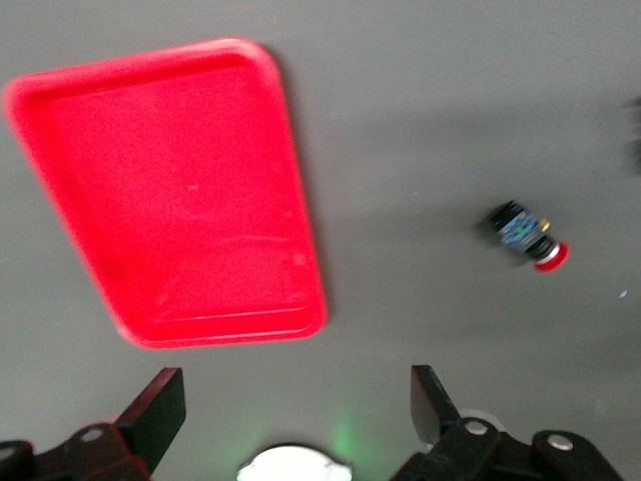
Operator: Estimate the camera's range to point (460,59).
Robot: The distance from the camera to point (460,59) is 34.5 centimetres.
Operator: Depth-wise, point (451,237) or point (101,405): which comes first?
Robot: Of point (451,237) and point (101,405), the shallower in depth is point (451,237).
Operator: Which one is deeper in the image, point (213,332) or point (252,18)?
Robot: Of the two, point (252,18) and point (213,332), the farther is point (213,332).
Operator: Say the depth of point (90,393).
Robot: Relative to the camera, point (90,393) sits at a depth of 60.0 centimetres.
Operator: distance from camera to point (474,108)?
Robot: The image puts point (474,108) at a depth of 36.4 centimetres.
